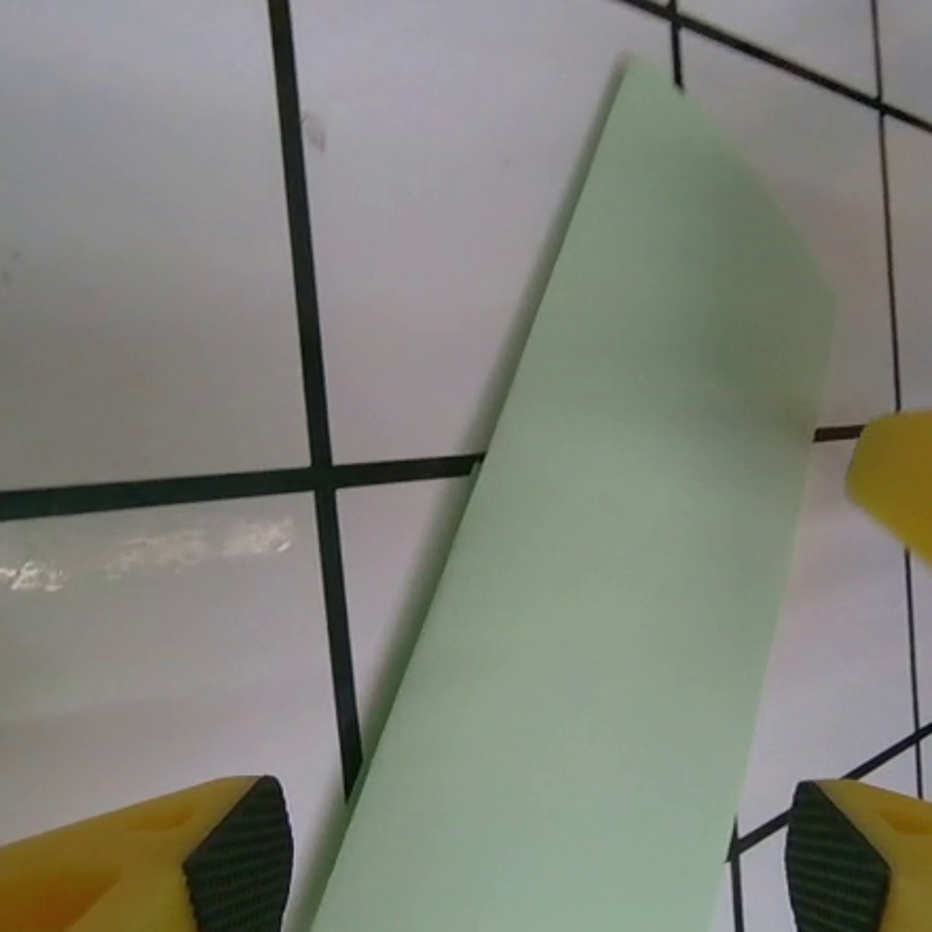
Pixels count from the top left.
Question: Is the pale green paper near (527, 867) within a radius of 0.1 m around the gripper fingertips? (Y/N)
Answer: Y

